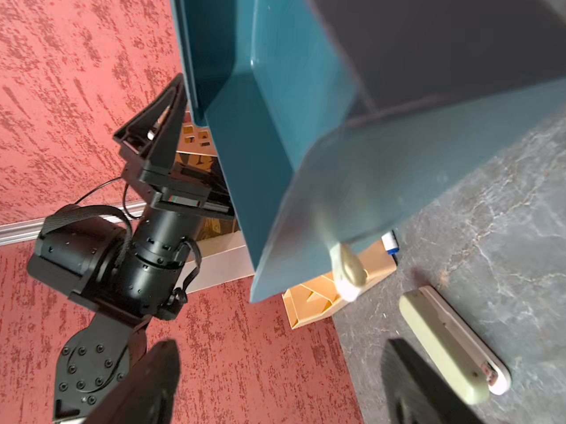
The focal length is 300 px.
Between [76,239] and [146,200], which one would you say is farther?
[76,239]

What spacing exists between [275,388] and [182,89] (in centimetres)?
63.0

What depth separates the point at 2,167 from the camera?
51.5 centimetres

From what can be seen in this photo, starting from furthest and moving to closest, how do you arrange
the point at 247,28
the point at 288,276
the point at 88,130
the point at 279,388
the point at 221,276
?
the point at 279,388
the point at 88,130
the point at 221,276
the point at 247,28
the point at 288,276

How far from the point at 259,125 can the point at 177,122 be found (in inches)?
2.71

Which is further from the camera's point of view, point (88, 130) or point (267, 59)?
point (88, 130)

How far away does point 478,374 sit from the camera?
10.58 inches

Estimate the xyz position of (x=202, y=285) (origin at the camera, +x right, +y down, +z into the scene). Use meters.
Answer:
(-0.118, 0.099, 0.439)

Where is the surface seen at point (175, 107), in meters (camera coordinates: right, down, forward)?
(-0.086, -0.079, 0.231)

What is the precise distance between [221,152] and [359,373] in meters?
0.527

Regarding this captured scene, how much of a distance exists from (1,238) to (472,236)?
0.919m

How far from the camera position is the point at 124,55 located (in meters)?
0.400

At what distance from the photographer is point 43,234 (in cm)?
26.8

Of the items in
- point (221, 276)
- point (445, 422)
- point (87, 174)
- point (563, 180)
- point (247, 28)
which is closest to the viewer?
point (445, 422)

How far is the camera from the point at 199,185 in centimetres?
26.3

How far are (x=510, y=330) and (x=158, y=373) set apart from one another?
291mm

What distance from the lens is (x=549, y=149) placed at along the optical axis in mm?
203

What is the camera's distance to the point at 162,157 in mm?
227

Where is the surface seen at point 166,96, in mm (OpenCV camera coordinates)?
(-98, -91, 241)

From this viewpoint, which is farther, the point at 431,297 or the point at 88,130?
the point at 88,130

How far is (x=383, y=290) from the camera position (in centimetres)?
45.0

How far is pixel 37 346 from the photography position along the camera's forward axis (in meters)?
0.628

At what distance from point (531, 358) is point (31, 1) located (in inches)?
23.09
